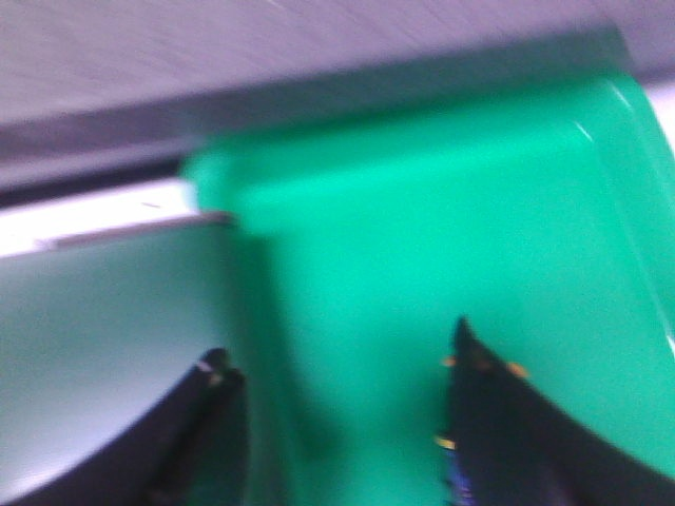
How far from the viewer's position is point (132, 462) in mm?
71

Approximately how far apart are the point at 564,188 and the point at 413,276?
10.9 centimetres

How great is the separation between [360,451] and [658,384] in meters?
0.167

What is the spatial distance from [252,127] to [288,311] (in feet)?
0.336

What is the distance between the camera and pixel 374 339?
0.944 feet

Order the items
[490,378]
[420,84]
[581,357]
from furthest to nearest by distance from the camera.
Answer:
1. [581,357]
2. [420,84]
3. [490,378]

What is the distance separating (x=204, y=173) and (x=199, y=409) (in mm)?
198

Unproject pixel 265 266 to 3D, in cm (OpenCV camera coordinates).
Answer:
(-3.9, 1.4, 29.2)

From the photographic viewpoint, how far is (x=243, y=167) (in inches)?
10.81

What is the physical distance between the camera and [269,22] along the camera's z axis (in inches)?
9.45

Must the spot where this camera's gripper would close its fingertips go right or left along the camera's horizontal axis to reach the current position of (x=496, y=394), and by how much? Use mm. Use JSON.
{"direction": "right", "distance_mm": 23}

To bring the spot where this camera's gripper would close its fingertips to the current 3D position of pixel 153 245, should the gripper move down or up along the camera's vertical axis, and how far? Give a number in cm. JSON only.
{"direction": "up", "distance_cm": 3.0}

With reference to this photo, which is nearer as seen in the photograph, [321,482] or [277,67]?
[277,67]

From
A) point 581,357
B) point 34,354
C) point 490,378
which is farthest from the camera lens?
point 581,357

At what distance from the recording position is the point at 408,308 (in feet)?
0.965

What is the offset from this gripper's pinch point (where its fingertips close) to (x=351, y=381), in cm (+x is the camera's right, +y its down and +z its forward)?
(0.6, 4.4, 16.3)

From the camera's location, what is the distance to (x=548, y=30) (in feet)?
0.789

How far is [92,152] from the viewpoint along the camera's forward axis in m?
0.246

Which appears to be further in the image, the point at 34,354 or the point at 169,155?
the point at 169,155

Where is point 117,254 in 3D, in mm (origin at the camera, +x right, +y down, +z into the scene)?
(-95, 6, 229)

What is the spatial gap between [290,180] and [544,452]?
240 millimetres

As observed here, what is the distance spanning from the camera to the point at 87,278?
22.6 cm

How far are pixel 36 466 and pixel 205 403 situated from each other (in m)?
0.164

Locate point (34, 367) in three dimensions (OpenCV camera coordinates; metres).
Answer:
(-0.123, 0.052, 0.215)

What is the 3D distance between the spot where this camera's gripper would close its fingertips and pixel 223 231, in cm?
13.5

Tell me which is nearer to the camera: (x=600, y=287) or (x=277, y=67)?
(x=277, y=67)

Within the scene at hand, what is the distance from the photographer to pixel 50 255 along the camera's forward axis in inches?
9.00
